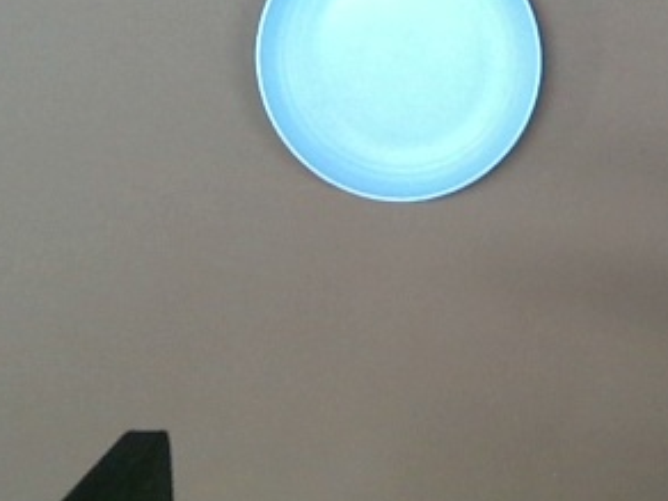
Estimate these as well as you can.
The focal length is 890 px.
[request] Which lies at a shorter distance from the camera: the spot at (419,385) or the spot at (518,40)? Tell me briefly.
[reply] Pretty sure it's the spot at (518,40).
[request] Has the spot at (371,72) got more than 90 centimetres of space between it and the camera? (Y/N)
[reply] N
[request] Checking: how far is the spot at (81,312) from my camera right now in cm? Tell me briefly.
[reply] Depth: 73.6 centimetres.
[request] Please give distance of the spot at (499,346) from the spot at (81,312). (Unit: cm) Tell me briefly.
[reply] Just about 32.5 centimetres.
